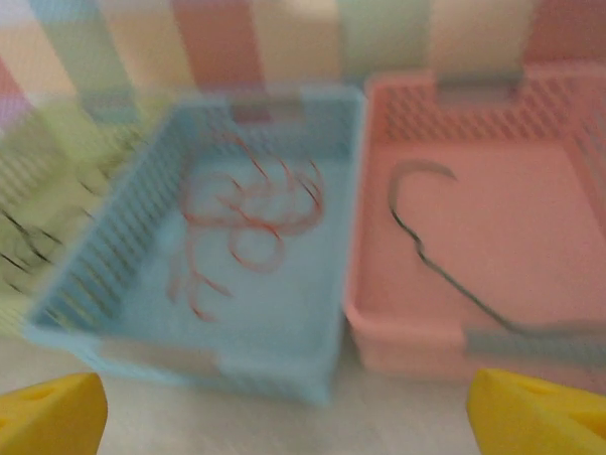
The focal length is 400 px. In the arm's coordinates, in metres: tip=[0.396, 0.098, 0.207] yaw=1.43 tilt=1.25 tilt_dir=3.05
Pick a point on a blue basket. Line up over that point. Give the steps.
Blue basket: pixel (294, 377)
Spot straight below the gripper: below the picture
Offset right in the picture: about -0.010 m
Offset up in the picture: about 0.056 m
Picture right, in the arm's axes = (cos(yaw), sin(yaw)) = (cos(1.43), sin(1.43)) = (0.140, 0.990)
Picture up, in the arm's axes = (-sin(yaw), cos(yaw)) = (-0.990, 0.140)
Move = offset right * picture right + offset up * picture up = -0.010 * (0.140, 0.990) + 0.056 * (-0.990, 0.140) = (-0.057, -0.002) m
New position = tip + move = (0.396, 0.098) + (-0.057, -0.002) = (0.339, 0.096) m
Length of the move = sqrt((-0.057)^2 + (-0.002)^2) = 0.057 m
Already lined up (within 0.02 m)? 0.057 >= 0.02, so no
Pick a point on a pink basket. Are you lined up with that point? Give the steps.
Pink basket: pixel (405, 347)
Spot straight below the gripper: below the picture
Offset right in the picture: about 0.054 m
Offset up in the picture: about 0.078 m
Picture right, in the arm's axes = (cos(yaw), sin(yaw)) = (cos(1.43), sin(1.43)) = (0.140, 0.990)
Picture up, in the arm's axes = (-sin(yaw), cos(yaw)) = (-0.990, 0.140)
Move = offset right * picture right + offset up * picture up = 0.054 * (0.140, 0.990) + 0.078 * (-0.990, 0.140) = (-0.070, 0.064) m
New position = tip + move = (0.396, 0.098) + (-0.070, 0.064) = (0.326, 0.162) m
Length of the move = sqrt((-0.070)^2 + 0.064^2) = 0.095 m
Lined up (within 0.02 m)? 0.095 >= 0.02, so no
